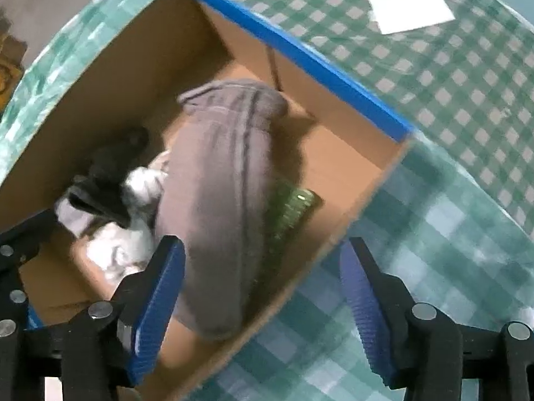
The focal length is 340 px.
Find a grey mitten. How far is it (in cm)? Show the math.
Pixel: (215, 198)
Opposite edges: (162, 198), (264, 215)
Size in the image = sqrt((264 - 162)**2 + (215 - 198)**2) = 103 px
Real size ~ 8.3 cm
Distance = focal length * real size / size in the image = 340 * 8.3 / 103 = 27.4 cm
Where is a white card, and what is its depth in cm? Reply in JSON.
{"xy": [403, 11], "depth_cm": 69.6}
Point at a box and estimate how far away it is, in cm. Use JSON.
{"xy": [338, 141], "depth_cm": 30.7}
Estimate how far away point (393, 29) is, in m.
0.693
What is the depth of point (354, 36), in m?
0.707
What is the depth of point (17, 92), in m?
0.371
